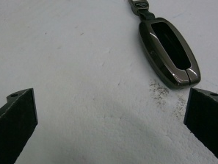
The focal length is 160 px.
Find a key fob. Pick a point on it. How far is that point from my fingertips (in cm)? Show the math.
Where the fingertips would meet: at (105, 97), depth ≈ 11.2 cm
Key fob: at (169, 52), depth ≈ 15.0 cm
Forward = object depth - fingertip depth = 15.0 - 11.2 = 3.8 cm
Right of the fingertips ≈ 6.4 cm
Down from the fingertips ≈ -4.1 cm
Total distance = √(forward² + right² + down²) = √(3.8² + 6.4² + (-4.1)²) = 8.5 cm
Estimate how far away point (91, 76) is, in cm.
15.6
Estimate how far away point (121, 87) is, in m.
0.148
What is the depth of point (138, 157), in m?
0.117
